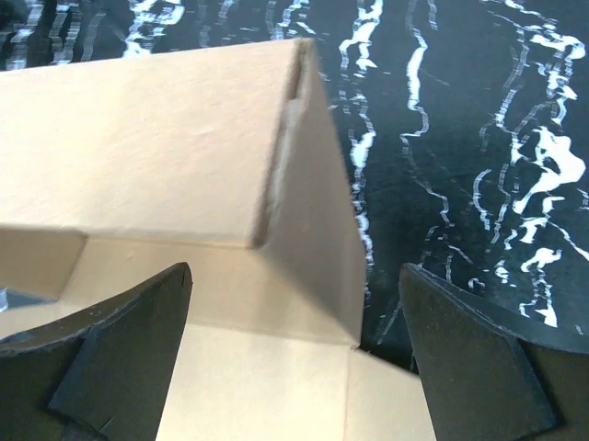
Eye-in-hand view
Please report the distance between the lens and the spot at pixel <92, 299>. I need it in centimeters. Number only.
29.8
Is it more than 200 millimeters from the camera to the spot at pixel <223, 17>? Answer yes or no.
yes
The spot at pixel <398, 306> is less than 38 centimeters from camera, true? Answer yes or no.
yes
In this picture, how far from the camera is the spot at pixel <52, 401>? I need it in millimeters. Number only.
66
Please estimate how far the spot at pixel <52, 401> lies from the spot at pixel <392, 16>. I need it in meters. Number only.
0.307
